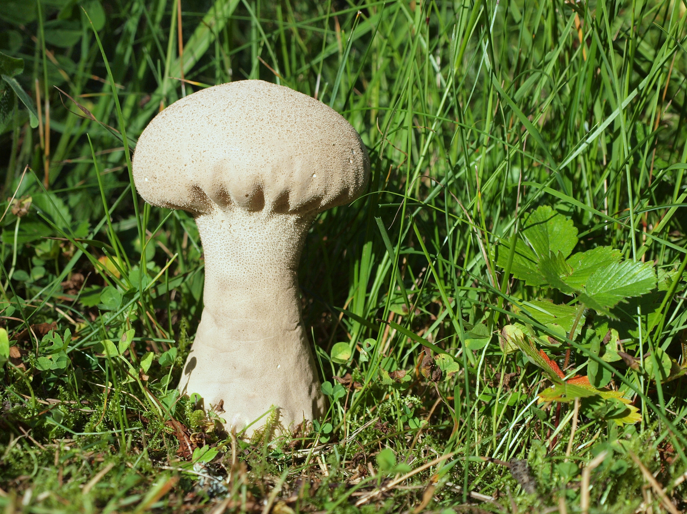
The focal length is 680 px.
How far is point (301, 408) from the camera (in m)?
0.275
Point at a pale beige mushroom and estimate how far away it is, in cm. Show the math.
Pixel: (251, 232)
Edge pixels: (246, 80), (257, 427)
Size in the image = √((257 - 246)² + (427 - 80)²) = 347 px
True size ≈ 13.1 cm
Depth = focal length × true size / size in the image = 680 × 13.1 / 347 = 25.7 cm
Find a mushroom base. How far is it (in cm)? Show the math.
Pixel: (253, 322)
Edge pixels: (245, 211), (257, 427)
Size in the image = √((257 - 245)² + (427 - 211)²) = 216 px
True size ≈ 8.7 cm
Depth = focal length × true size / size in the image = 680 × 8.7 / 216 = 27.4 cm
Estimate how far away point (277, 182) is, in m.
0.240
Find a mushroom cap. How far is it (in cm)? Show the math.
Pixel: (251, 153)
Edge pixels: (135, 150), (366, 154)
Size in the image = √((366 - 135)² + (154 - 150)²) = 231 px
True size ≈ 8.3 cm
Depth = focal length × true size / size in the image = 680 × 8.3 / 231 = 24.4 cm
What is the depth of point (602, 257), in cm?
26.2
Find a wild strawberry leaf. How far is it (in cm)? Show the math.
Pixel: (617, 284)
Edge pixels: (580, 300), (652, 269)
Size in the image = √((652 - 580)² + (300 - 269)²) = 78 px
True size ≈ 2.9 cm
Depth = focal length × true size / size in the image = 680 × 2.9 / 78 = 25.3 cm
